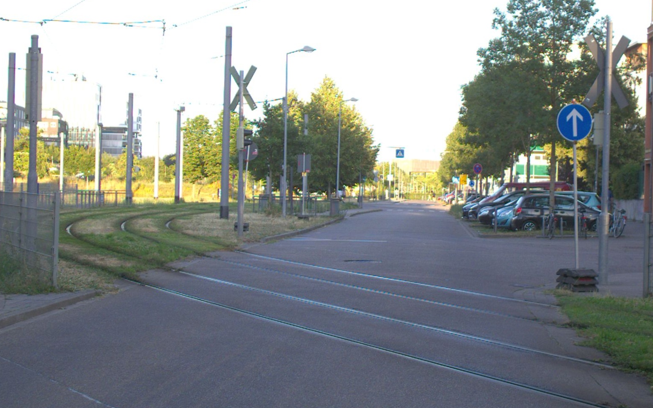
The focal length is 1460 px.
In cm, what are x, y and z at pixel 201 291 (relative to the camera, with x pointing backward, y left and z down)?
(-2050, 176, 123)

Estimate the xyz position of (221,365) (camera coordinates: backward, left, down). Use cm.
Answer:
(-1211, 87, 133)

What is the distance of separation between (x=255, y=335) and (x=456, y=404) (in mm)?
4598

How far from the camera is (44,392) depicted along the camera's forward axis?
10.7m

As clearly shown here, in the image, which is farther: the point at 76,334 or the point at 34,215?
the point at 34,215

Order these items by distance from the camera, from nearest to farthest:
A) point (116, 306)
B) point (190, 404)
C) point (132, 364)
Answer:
1. point (190, 404)
2. point (132, 364)
3. point (116, 306)

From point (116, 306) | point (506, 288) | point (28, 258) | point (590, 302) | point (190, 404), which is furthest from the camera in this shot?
point (506, 288)

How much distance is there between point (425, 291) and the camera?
2165 centimetres

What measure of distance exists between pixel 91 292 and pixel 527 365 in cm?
771

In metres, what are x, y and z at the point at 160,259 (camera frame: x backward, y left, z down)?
(-26.94, 3.07, 1.02)

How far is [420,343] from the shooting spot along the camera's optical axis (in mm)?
14530

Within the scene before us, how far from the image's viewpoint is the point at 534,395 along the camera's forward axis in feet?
36.2

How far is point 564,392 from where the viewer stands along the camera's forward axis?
11.2 meters

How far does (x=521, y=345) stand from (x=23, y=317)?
530 cm

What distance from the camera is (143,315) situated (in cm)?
1664

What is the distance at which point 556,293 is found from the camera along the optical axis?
879 inches

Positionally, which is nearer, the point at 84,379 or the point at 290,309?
the point at 84,379

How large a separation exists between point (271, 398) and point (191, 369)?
160 centimetres

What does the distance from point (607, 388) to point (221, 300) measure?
8378 mm

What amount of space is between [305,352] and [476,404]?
317cm

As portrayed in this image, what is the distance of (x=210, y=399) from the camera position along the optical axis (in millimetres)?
10433

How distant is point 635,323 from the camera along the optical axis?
16.6 meters

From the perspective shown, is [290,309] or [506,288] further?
[506,288]
